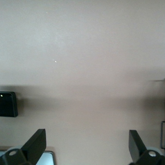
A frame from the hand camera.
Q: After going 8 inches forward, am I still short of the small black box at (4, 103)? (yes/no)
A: yes
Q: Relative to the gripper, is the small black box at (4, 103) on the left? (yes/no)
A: yes
